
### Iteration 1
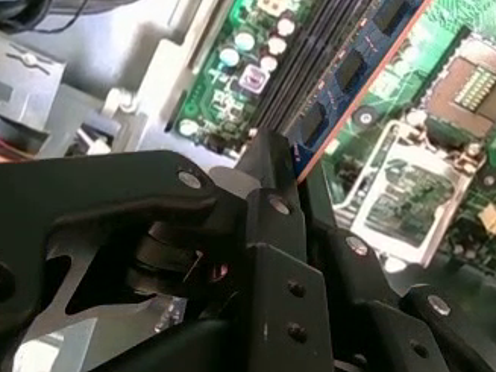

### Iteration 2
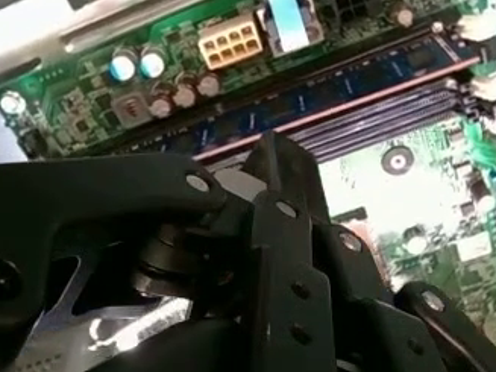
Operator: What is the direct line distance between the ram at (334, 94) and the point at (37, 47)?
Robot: about 10.5 cm
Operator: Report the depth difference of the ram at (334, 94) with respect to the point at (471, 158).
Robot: about -4.5 cm
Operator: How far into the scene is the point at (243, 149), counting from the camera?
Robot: about 18.1 cm
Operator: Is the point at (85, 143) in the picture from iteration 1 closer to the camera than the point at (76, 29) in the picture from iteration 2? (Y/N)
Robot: N
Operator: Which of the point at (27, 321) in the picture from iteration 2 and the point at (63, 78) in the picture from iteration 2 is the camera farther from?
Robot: the point at (63, 78) in the picture from iteration 2
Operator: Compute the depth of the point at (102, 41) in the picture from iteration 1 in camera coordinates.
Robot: about 28.1 cm
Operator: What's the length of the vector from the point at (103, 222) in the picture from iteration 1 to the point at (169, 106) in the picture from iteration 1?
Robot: about 20.7 cm
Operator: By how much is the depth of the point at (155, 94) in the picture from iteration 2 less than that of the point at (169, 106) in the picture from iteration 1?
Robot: 9.5 cm
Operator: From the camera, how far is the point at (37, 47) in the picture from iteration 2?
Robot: about 20.9 cm
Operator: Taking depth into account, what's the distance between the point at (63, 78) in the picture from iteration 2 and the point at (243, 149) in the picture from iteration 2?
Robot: about 7.1 cm
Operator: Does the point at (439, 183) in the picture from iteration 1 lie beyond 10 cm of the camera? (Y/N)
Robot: Y
